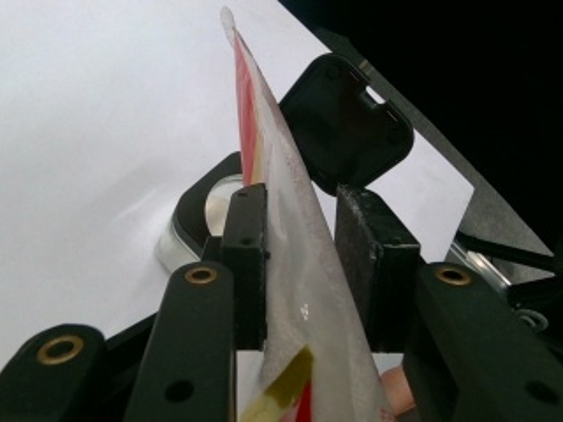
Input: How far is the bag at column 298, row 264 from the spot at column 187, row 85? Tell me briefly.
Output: The distance is about 0.298 m.
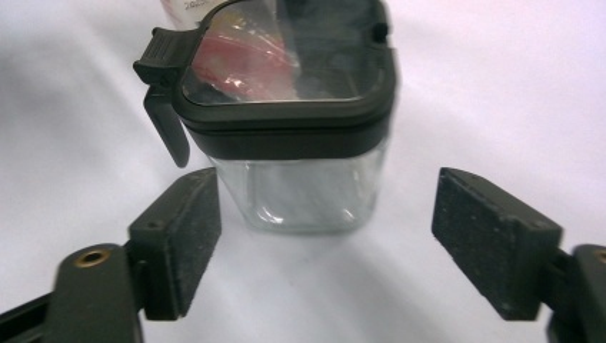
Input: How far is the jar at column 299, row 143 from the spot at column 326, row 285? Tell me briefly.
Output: The distance is about 0.075 m.
